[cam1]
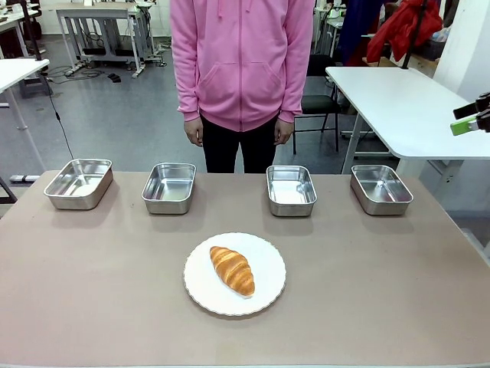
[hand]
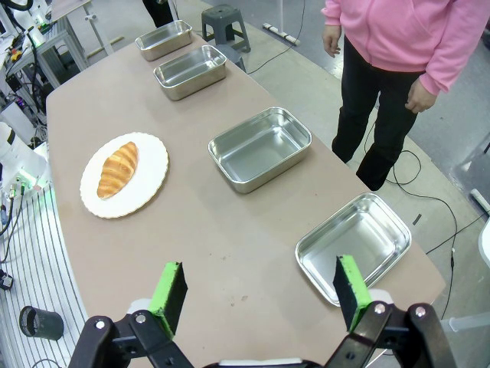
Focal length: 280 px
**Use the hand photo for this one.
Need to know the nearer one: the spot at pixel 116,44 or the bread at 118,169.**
The bread at 118,169 is in front.

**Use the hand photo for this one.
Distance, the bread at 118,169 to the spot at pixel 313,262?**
I'd say 43.5 cm.

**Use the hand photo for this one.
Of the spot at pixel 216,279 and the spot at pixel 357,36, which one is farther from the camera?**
The more distant is the spot at pixel 357,36.

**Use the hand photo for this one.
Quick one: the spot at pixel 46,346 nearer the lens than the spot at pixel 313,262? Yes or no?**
No.

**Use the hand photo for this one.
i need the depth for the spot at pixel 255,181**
50.7 cm.

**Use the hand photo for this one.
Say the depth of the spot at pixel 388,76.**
The depth is 77.6 cm.

